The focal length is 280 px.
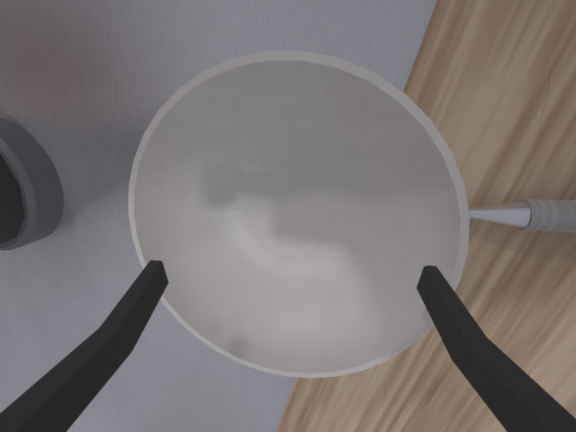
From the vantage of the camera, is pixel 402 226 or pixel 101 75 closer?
pixel 402 226

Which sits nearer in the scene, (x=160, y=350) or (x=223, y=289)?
(x=223, y=289)

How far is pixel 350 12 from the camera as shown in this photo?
131 mm

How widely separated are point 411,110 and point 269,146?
0.075m

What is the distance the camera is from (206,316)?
15.8cm

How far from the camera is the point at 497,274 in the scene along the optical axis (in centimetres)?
15.2

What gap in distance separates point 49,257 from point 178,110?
0.611 feet

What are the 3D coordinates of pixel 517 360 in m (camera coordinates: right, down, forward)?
(0.132, 0.083, 0.164)

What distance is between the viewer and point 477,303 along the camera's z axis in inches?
6.24

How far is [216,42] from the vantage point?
5.78 inches

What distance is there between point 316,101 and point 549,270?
146 mm

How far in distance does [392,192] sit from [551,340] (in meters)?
0.124

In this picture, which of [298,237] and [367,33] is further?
[298,237]

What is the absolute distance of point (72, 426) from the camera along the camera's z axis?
28.5cm

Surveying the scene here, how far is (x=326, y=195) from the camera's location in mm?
154

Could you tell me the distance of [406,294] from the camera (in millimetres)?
138

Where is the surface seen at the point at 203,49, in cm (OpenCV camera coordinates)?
(-4.4, -8.7, 14.9)
